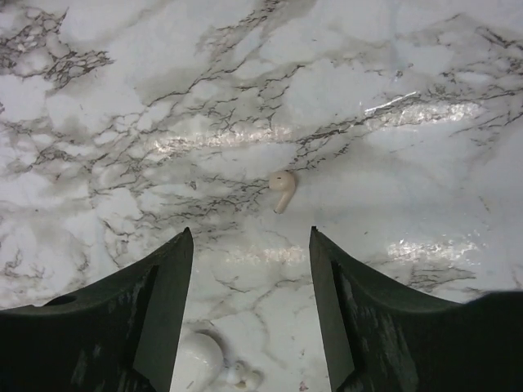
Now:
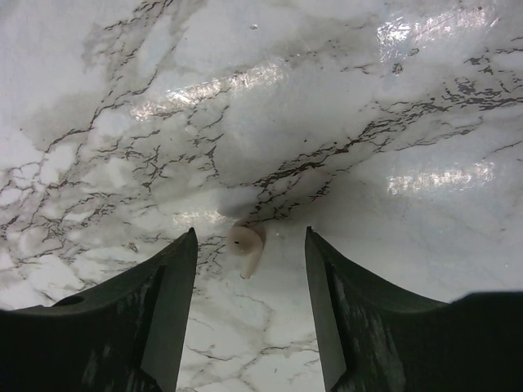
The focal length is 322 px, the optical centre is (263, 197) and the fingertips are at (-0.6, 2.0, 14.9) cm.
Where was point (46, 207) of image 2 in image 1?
[133, 147]
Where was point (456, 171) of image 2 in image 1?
[431, 143]
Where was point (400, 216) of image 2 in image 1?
[394, 173]
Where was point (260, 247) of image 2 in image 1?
[292, 191]
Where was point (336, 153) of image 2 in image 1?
[355, 124]
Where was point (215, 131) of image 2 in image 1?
[276, 102]
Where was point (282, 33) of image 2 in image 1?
[331, 45]
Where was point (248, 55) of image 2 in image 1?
[308, 56]
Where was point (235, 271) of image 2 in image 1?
[270, 209]
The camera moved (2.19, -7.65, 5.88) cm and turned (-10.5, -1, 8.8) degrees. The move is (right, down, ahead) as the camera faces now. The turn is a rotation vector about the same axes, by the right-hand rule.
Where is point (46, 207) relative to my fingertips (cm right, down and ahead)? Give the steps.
In image 1: (133, 147)
Lens distortion: small
Without the rotation = (133, 147) rotated by (10.5, 1, -8.8) degrees = (123, 106)
Parallax in y = 106 - 207 = -101 px
Pixels from centre = 106 - 197 = -91 px
Depth = (focal length × move down - pixels from centre × move ahead) / parallax = (322 × (-7.65) - (-91) × 5.88) / (-101) = (-2463.3 - (-535.08)) / (-101) = -1928.22 / (-101) = 19.1 cm
Right of the camera ≈ -13.1 cm
Down from the camera ≈ 0.6 cm
From the fingertips = (right, down, depth) - fingertips = (-13.1, 0.6, 19.1) - (-0.6, 2.0, 14.9) = (-12.5, -1.4, 4.2) cm
Between the fingers? no
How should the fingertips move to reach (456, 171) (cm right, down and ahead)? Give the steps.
In image 1: (431, 143)
Lens distortion: small
Without the rotation = (431, 143) rotated by (10.5, 1, -8.8) degrees = (433, 51)
Parallax in y = 51 - 171 = -120 px
Pixels from centre = 51 - 197 = -146 px
Depth = (focal length × move down - pixels from centre × move ahead) / parallax = (322 × (-7.65) - (-146) × 5.88) / (-120) = (-2463.3 - (-858.48)) / (-120) = -1604.82 / (-120) = 13.4 cm
Right of the camera = (x - centre x) × depth / focal length = (456 - 263) × 13.4 / 322 = 8.0 cm
Down from the camera = (y - centre y) × depth / focal length = (171 - 197) × 13.4 / 322 = -1.1 cm
From the fingertips = (right, down, depth) - fingertips = (8.0, -1.1, 13.4) - (-0.6, 2.0, 14.9) = (8.6, -3.1, -1.5) cm
Between the fingers? no
